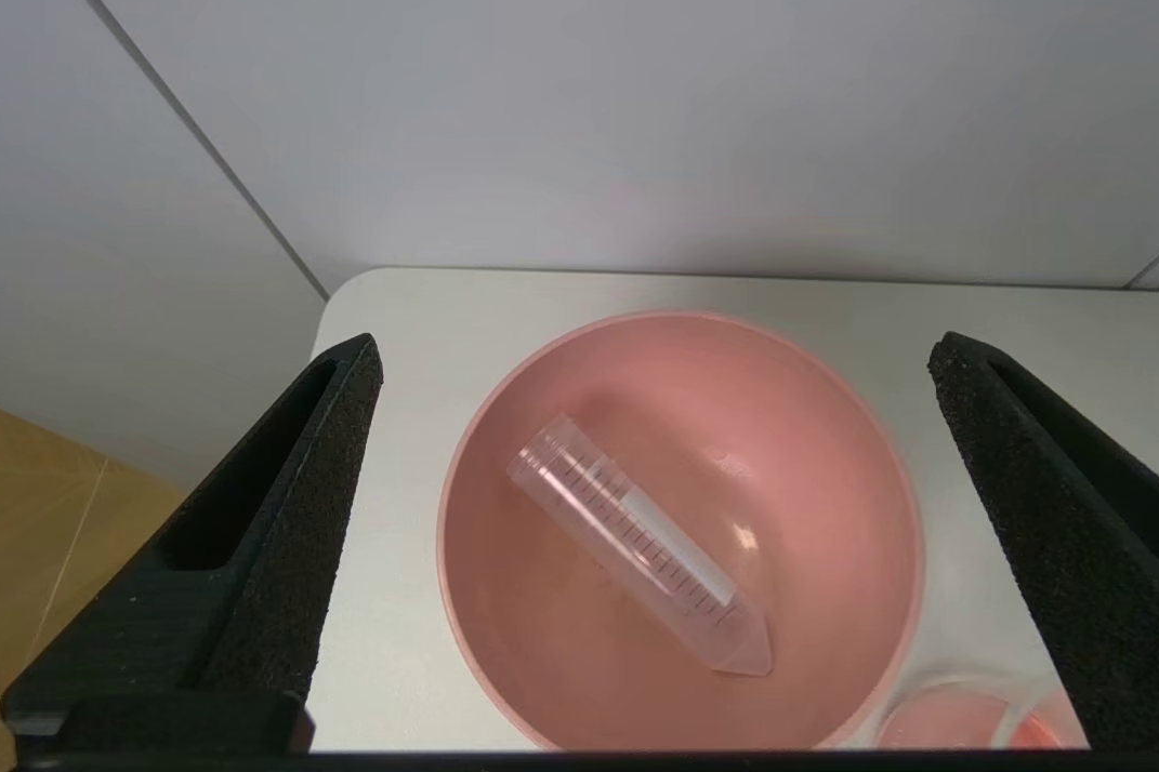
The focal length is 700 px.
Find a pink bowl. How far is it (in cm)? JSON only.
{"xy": [723, 416], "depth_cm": 27.7}
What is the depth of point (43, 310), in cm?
41.7
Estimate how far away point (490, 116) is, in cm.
25.0
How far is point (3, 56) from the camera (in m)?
0.23
